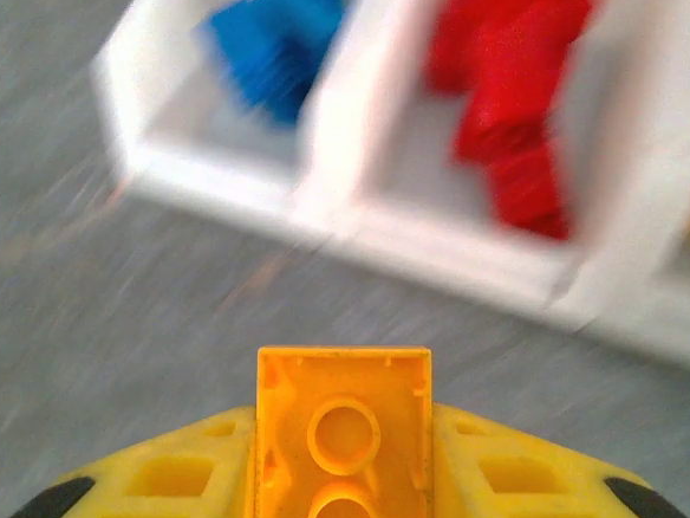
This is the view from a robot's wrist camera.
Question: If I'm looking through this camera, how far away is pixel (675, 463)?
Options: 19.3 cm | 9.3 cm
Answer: 19.3 cm

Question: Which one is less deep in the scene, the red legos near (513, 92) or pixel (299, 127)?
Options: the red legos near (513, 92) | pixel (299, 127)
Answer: the red legos near (513, 92)

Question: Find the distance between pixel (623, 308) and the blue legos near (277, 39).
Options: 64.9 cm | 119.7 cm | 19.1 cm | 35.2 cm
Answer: 19.1 cm

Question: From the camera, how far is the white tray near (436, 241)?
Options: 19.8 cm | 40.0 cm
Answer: 19.8 cm

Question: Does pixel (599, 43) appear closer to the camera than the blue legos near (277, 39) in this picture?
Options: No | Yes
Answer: No

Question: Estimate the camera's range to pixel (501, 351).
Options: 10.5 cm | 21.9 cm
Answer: 21.9 cm

